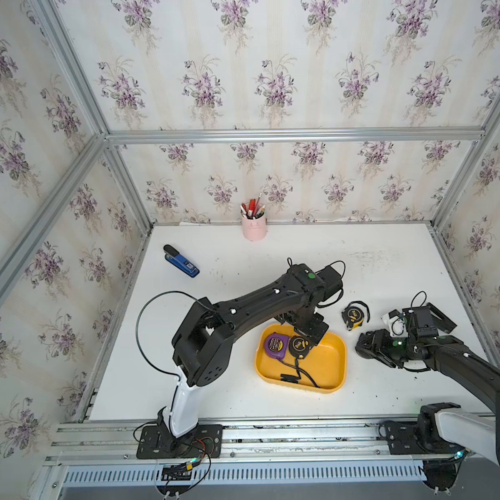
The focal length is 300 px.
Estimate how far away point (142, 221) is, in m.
1.216
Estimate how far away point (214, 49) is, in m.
0.809
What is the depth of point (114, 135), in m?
0.951
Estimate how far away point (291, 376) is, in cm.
85.5
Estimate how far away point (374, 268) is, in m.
1.093
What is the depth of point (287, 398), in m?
0.817
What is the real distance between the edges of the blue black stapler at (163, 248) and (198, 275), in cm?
16.2
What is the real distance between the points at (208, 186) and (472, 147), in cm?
92.1
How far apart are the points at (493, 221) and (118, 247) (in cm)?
126.8
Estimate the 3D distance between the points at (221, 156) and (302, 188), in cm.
31.6
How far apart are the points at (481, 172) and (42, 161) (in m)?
1.288
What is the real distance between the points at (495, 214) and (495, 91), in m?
0.364
